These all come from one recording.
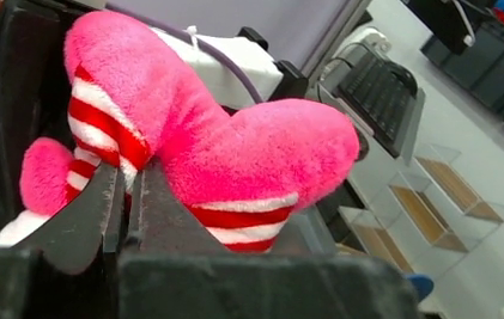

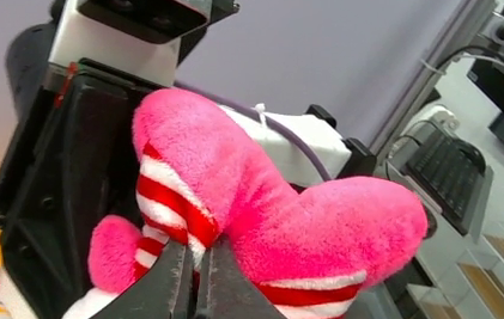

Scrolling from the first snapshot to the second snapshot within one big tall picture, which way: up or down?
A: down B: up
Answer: B
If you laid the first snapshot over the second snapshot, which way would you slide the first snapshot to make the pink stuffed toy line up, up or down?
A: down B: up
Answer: A
